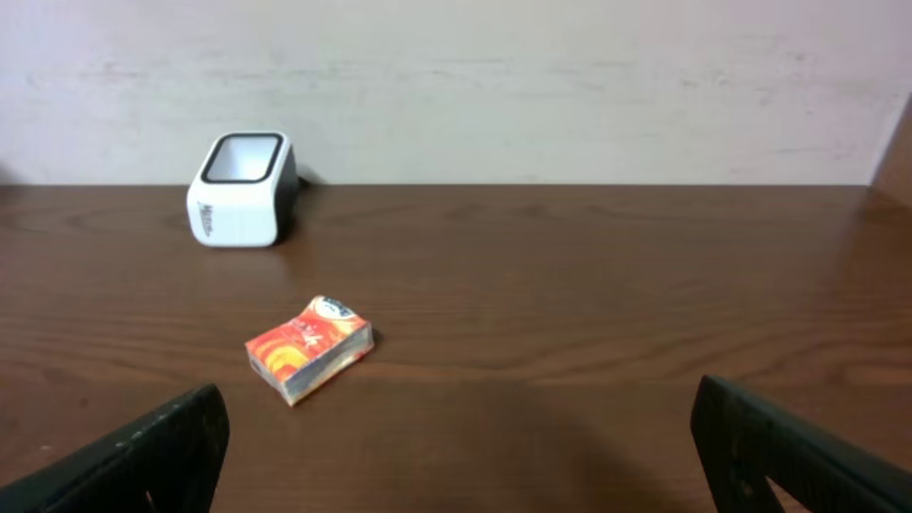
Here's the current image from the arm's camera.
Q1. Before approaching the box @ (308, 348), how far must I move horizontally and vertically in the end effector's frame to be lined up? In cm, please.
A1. It's 9.5 cm left and 11.0 cm down in the gripper's frame.

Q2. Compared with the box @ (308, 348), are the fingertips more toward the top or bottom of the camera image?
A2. The fingertips are closer to the bottom edge than the box @ (308, 348).

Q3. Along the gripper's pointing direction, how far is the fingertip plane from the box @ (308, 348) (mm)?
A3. Approx. 177 mm.

